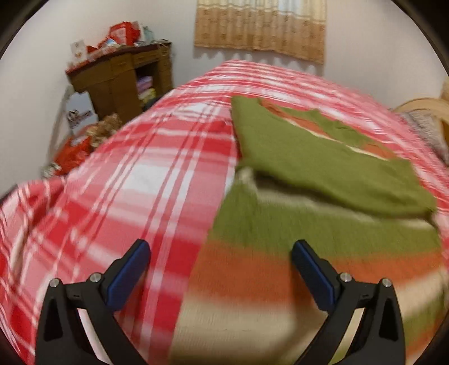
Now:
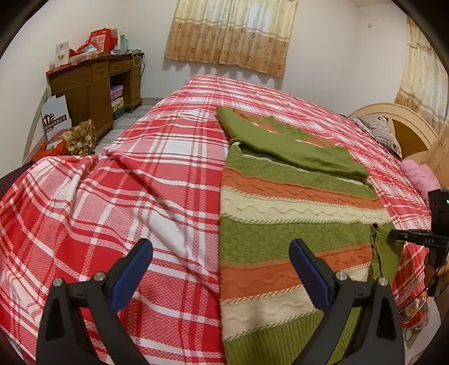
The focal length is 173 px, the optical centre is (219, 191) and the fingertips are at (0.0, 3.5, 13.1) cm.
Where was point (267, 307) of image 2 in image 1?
out of view
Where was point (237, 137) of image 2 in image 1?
[252, 159]
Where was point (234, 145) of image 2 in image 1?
[241, 181]
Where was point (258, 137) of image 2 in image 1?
[293, 156]
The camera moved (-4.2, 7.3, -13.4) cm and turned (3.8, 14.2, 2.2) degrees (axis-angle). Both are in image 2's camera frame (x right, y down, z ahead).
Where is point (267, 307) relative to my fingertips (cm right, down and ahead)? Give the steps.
In image 1: out of view, so can't triangulate
Depth by eye ≈ 13.8 cm
Right of the camera ≈ 4.8 cm
Down from the camera ≈ 11.5 cm
Offset = (right, down, depth) - fingertips = (4.8, 11.5, 13.8) - (0.0, 3.5, 13.1) = (4.8, 8.0, 0.7) cm
Would closing now pinch that exact spot? no
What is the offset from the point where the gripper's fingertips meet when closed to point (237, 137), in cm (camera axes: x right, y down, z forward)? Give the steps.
In image 1: (252, 159)
Lens distortion: small
With the camera's turn undone = (252, 159) rotated by (-3.8, -14.2, -2.2) degrees = (208, 171)
Disparity in y = 171 - 137 = 34 px
Pixels from centre = 171 - 191 = -20 px
Depth = (focal length × move down - pixels from centre × move ahead) / disparity = (173 × 7.3 - (-20) × (-13.4)) / 34 = (1262.9 - 268) / 34 = 994.9 / 34 = 29.3 cm
Right of the camera ≈ 3.3 cm
Down from the camera ≈ -9.5 cm
Offset = (right, down, depth) - fingertips = (3.3, -9.5, 29.3) - (0.0, 3.5, 13.1) = (3.3, -13.0, 16.2) cm
Would closing now pinch that exact spot? no
